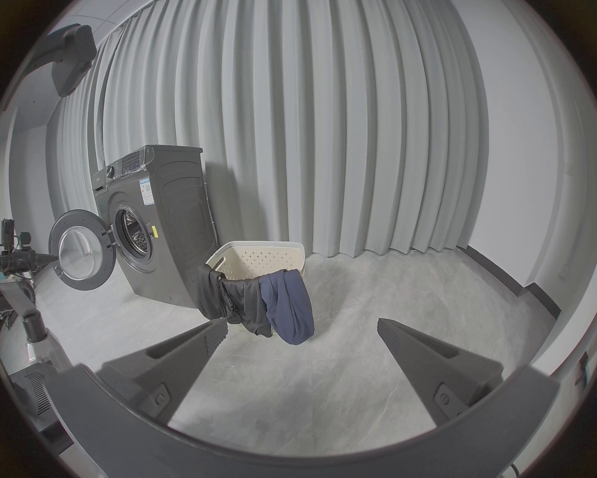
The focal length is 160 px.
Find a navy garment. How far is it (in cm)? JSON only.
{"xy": [284, 296], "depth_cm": 47.8}
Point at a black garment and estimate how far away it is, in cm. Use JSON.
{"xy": [237, 301], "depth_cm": 54.2}
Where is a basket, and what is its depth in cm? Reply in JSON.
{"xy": [241, 259], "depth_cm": 77.9}
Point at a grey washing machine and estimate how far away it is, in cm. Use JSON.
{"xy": [154, 221], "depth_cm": 54.4}
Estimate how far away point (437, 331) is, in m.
0.566
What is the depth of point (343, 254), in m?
1.290
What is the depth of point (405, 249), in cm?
118.9
